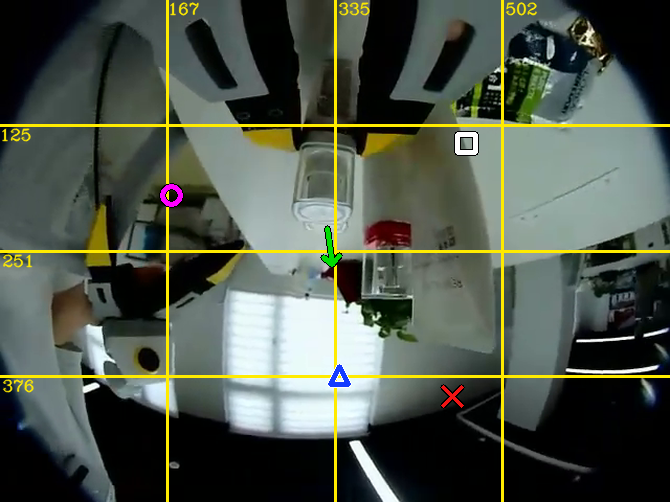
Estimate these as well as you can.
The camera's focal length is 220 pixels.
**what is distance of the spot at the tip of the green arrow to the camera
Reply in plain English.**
The spot at the tip of the green arrow sits about 1.02 m away.

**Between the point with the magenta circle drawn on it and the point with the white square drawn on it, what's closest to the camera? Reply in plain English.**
That would be the point with the white square drawn on it.

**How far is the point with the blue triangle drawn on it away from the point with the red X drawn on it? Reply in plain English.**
Somewhere around 1.83 m.

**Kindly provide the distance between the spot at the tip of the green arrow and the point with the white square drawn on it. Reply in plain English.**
0.86 m

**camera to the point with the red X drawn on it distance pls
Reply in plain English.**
It's roughly 2.36 m from the lens.

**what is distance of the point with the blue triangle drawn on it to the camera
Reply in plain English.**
The point with the blue triangle drawn on it sits about 2.27 m away.

